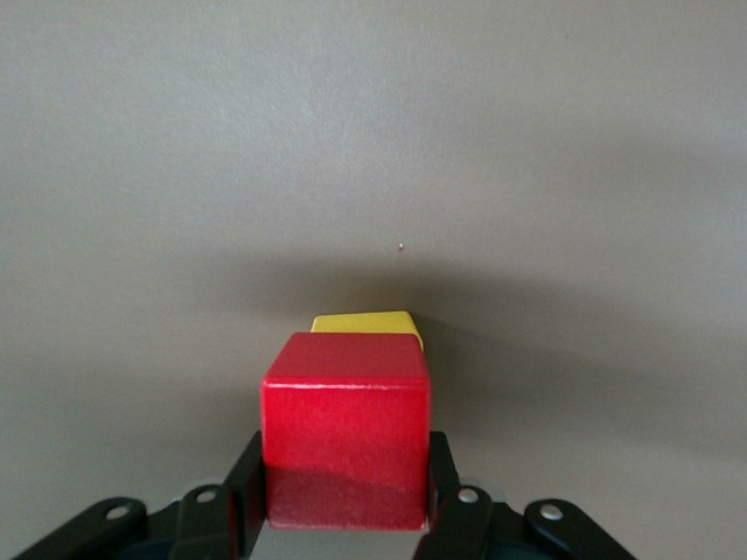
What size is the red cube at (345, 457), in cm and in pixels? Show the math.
Real size ≈ 6.8 cm
Edges: (345, 334), (345, 527)
Size in the image = 527 − 334 = 193 px
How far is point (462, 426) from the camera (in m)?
0.255
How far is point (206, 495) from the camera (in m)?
0.115
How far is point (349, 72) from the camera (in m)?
0.216
